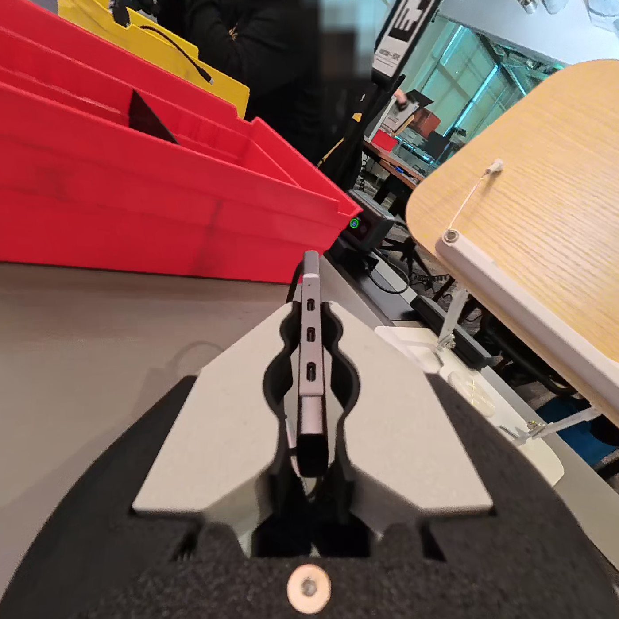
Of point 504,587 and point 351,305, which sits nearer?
point 504,587

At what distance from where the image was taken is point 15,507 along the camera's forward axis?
130 millimetres

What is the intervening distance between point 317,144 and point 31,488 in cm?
130.5

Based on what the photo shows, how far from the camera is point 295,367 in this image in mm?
257

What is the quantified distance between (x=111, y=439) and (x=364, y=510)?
148 millimetres

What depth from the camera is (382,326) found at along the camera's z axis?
0.422 metres

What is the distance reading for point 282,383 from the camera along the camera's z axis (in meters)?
0.102

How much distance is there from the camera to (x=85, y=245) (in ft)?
0.781

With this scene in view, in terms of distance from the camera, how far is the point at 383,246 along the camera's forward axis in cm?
324.4

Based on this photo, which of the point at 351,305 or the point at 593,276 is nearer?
the point at 593,276

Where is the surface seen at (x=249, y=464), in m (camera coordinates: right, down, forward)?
(-0.012, 0.032, 0.069)

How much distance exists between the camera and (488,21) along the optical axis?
5125mm

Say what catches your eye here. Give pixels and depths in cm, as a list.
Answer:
- grey hub (311, 359): 11.2 cm

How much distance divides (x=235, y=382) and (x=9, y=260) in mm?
212

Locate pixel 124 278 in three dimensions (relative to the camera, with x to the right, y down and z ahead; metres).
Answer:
(-0.136, -0.020, 0.266)

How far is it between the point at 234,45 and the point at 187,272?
91.9 cm

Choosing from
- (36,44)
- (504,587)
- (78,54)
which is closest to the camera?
(504,587)

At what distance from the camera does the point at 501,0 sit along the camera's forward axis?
5004 millimetres
